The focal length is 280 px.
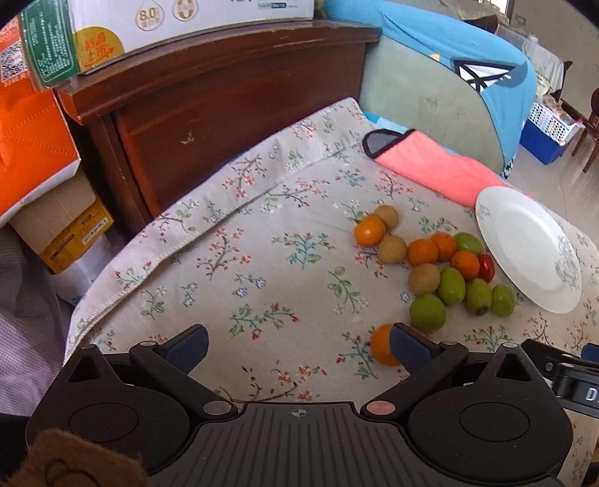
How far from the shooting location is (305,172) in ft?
1.138

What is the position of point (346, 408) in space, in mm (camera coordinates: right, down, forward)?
(11, 37, 61)

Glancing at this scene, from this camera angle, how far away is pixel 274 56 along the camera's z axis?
0.263 metres

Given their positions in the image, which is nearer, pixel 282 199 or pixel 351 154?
pixel 282 199

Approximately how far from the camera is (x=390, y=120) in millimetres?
489

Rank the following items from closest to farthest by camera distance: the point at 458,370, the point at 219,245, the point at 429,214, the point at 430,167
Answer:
the point at 458,370 < the point at 219,245 < the point at 429,214 < the point at 430,167

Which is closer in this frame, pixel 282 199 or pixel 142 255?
pixel 142 255

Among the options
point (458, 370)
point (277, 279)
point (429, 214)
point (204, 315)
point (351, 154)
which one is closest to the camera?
point (458, 370)

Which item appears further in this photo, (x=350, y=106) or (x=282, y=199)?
(x=350, y=106)

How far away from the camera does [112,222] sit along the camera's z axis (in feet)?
1.212

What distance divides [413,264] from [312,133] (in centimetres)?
23.0

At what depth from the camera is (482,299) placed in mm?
215

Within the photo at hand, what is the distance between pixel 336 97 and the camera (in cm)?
41.9

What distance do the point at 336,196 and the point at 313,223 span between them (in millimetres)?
52

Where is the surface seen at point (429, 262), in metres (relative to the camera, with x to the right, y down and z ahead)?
(0.121, 0.003, 0.244)

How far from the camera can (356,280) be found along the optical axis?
25.0cm

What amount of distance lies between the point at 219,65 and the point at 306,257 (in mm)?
204

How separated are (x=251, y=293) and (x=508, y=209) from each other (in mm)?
364

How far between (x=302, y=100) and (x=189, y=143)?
18.6cm

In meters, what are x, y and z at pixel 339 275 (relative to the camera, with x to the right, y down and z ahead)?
(0.035, 0.014, 0.253)

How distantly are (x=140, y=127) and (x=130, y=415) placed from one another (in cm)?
23.8

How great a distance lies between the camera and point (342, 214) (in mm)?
298

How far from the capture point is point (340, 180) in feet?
1.111
